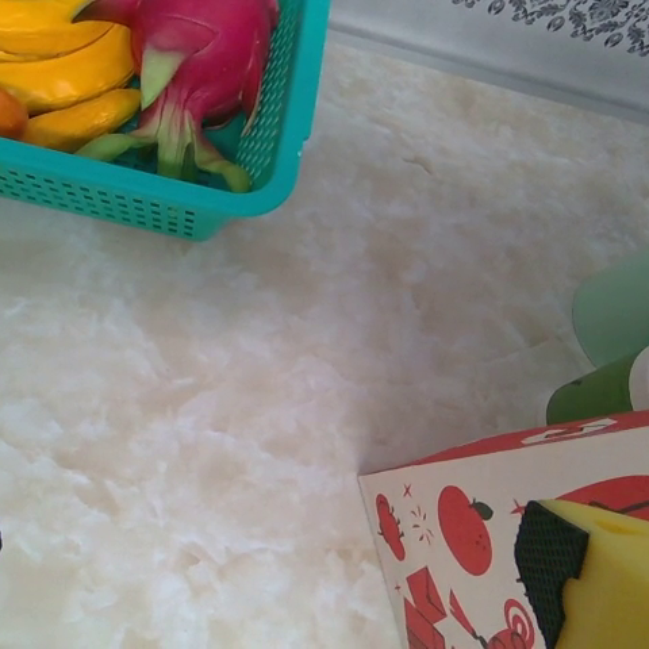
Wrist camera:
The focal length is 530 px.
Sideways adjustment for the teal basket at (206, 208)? 0.027 m to the left
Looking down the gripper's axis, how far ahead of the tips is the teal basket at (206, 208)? about 0.207 m
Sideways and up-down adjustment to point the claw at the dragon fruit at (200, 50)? 0.036 m to the left and 0.083 m up
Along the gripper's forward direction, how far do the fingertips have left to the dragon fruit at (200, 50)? about 0.304 m
